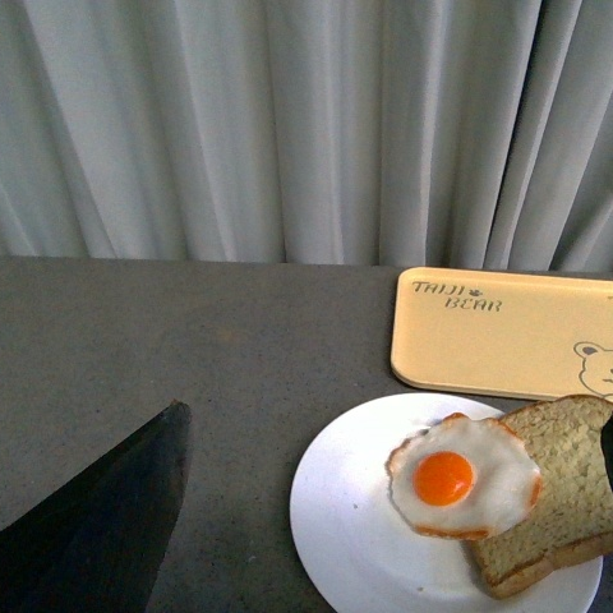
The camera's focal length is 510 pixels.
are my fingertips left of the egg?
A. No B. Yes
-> B. Yes
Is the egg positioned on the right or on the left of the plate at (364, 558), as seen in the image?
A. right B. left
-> A. right
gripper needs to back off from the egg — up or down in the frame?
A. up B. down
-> A. up
